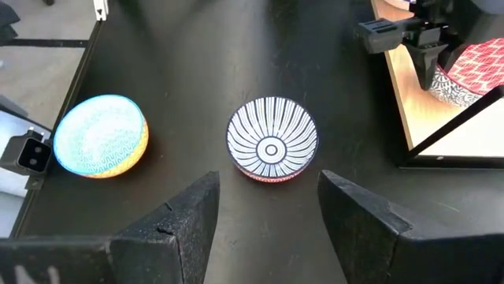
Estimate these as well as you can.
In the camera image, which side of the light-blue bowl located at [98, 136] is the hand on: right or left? right
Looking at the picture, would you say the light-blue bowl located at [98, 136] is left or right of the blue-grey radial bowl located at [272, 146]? left
